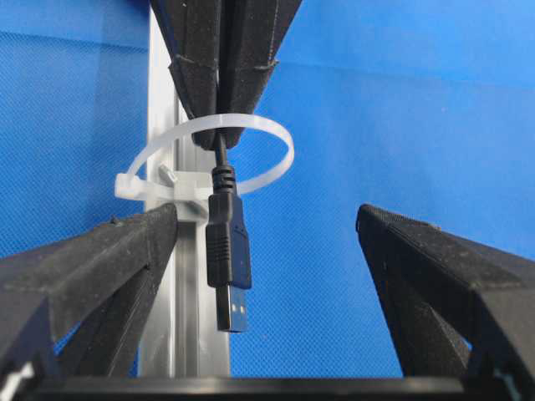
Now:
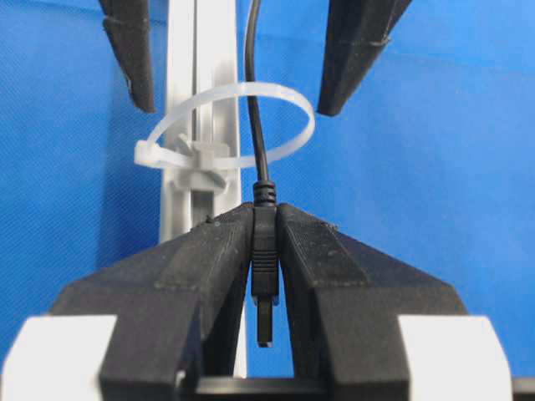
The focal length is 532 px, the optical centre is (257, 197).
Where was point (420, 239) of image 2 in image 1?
hidden
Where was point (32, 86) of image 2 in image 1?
[15, 119]
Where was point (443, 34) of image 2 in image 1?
[429, 55]
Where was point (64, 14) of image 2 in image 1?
[48, 46]
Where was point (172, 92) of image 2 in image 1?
[153, 124]
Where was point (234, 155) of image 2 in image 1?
hidden
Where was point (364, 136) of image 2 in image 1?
[350, 160]
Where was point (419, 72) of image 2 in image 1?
[405, 93]
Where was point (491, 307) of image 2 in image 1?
hidden
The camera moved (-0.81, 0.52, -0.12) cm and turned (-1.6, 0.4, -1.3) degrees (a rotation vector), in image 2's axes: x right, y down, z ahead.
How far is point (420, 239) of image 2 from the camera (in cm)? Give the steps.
In image 1: hidden, so can't triangulate
Depth: about 23.5 cm
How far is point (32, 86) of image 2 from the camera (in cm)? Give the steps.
In image 1: (15, 119)
Lens distortion: small
Without the rotation = (15, 119) rotated by (1.6, -0.4, 1.3) degrees = (11, 98)
Disparity in x = 11 - 32 = -21 px
Pixels from centre = 11 - 257 = -246 px
Depth = (focal length * move right - pixels from centre * move ahead) / disparity = (532 * (-0.81) - (-246) * (-0.12)) / (-21) = (-430.92 - 29.52) / (-21) = -460.44 / (-21) = 21.9 cm
